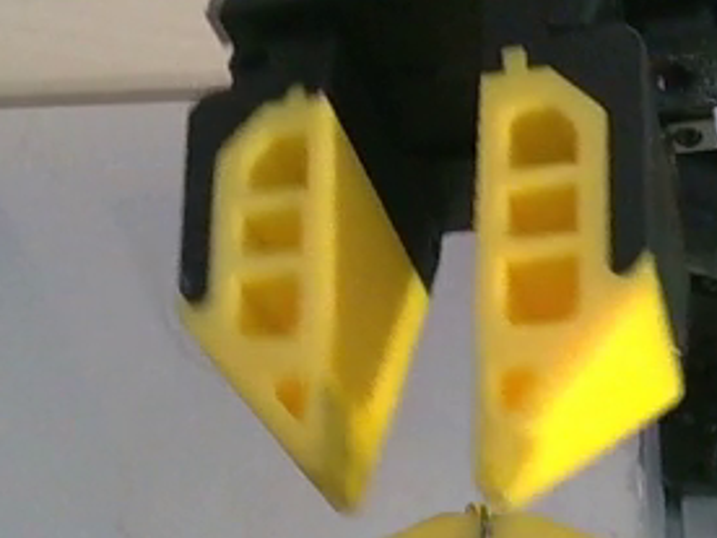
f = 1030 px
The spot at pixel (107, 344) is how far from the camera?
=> about 65.7 centimetres
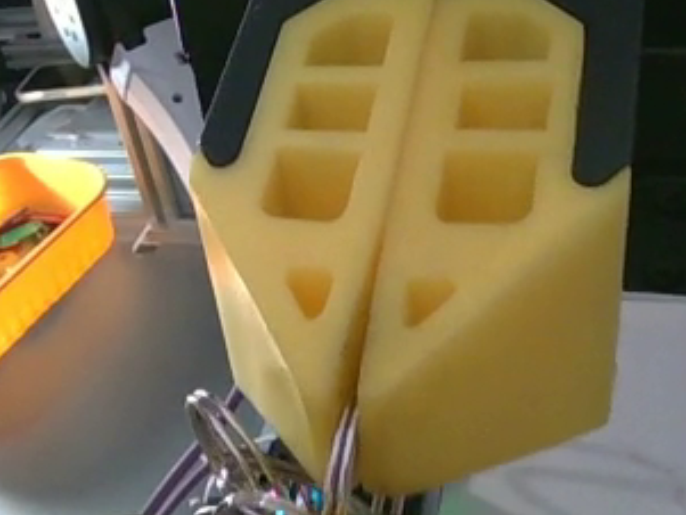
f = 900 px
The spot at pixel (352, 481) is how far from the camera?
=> about 8.7 centimetres
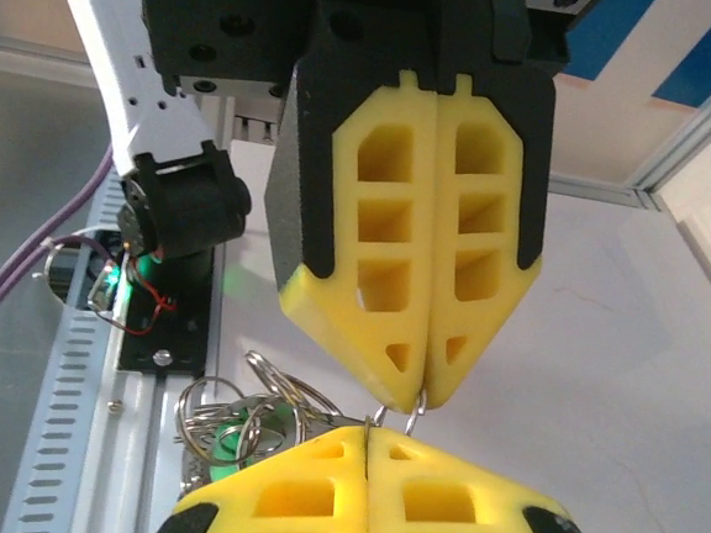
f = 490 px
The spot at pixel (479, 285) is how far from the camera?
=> about 10.0 centimetres
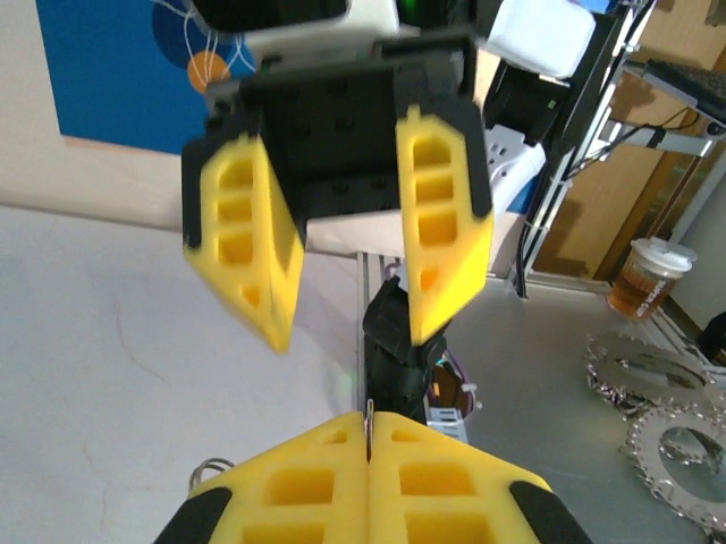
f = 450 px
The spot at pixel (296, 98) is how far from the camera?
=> about 14.7 centimetres
